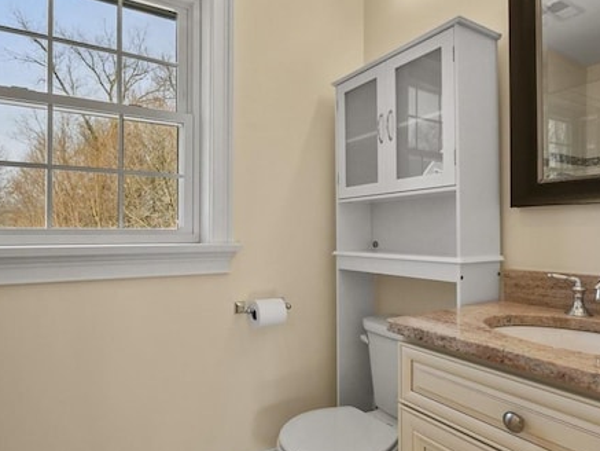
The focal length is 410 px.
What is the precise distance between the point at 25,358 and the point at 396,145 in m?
1.49

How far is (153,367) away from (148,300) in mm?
250

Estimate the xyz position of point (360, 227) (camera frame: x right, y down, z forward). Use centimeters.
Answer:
(28, 1, 194)

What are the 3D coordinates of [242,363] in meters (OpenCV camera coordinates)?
(-0.24, 0.57, 1.68)

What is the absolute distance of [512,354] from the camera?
2.71 feet

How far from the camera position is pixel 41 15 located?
1431 millimetres

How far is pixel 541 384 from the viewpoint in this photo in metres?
0.81

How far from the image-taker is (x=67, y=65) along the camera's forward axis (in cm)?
147

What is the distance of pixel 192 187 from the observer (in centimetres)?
167

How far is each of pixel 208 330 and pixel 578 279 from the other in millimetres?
1256

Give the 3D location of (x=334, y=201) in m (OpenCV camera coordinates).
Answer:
(0.16, -0.11, 1.97)

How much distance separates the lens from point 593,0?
4.15ft

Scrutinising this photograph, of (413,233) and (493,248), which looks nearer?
(493,248)

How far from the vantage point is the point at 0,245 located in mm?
1293

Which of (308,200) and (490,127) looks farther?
(308,200)

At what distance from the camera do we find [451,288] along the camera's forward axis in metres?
1.65

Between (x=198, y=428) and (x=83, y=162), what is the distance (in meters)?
1.10

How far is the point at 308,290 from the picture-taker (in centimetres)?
187

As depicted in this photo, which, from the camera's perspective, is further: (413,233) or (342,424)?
(413,233)

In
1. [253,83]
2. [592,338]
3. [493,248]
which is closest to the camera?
[592,338]

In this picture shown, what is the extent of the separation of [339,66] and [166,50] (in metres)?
0.81

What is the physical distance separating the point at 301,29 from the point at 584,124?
3.89 ft

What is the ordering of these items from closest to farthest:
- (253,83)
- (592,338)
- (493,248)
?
(592,338) → (493,248) → (253,83)
